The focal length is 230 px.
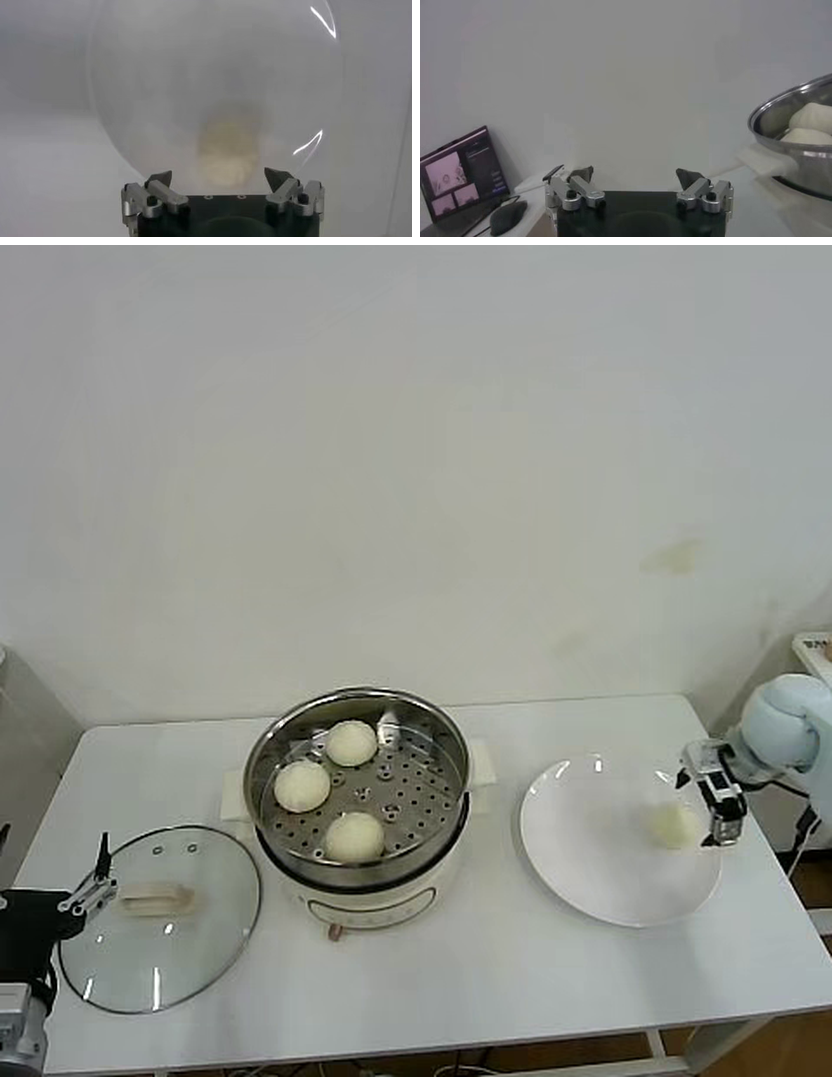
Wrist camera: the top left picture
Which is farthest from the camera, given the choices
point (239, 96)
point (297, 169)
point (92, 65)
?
point (297, 169)

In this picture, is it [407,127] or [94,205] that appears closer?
[94,205]

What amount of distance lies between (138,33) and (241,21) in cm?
12.3

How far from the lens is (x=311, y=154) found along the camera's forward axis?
0.331 m

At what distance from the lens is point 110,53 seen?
0.257m

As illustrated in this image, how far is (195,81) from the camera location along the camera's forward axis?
11.07 inches

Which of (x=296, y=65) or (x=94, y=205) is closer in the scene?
(x=94, y=205)

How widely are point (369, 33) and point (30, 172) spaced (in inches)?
18.90

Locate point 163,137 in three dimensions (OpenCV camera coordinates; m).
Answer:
(-0.051, 0.023, 0.281)

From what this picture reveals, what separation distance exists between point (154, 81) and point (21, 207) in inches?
8.12

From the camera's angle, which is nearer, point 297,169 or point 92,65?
point 92,65

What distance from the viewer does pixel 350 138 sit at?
1.131ft

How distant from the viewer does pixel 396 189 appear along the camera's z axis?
0.377 meters

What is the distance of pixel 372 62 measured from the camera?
33.8cm

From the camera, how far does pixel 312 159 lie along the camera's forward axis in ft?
1.093

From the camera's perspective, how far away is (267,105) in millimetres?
306

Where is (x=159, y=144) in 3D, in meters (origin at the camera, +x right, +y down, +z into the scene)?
(-0.056, 0.032, 0.280)

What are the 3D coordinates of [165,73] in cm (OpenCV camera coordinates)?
(-4.7, -5.3, 27.2)

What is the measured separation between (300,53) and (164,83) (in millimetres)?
182

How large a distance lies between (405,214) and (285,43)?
1.155ft

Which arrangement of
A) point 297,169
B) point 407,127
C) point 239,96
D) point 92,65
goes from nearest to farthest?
point 92,65, point 239,96, point 297,169, point 407,127

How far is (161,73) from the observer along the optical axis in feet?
0.890

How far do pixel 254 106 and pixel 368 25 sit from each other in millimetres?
213
